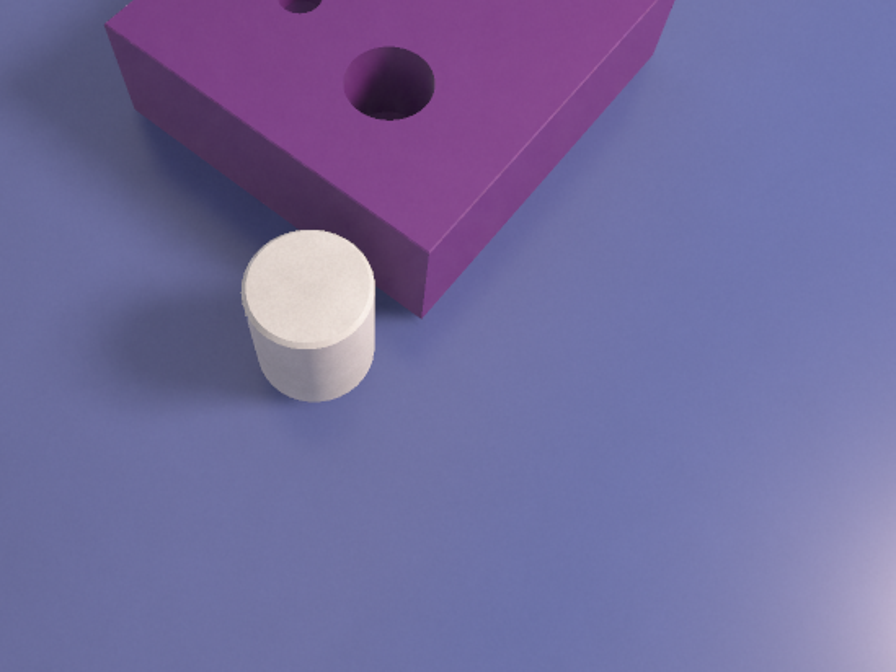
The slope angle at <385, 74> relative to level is 90°.
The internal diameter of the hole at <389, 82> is 0.029 m.
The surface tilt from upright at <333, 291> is 90°.
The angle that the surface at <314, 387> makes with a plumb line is 0°.
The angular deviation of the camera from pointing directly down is 24°.
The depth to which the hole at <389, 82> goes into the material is 0.034 m.
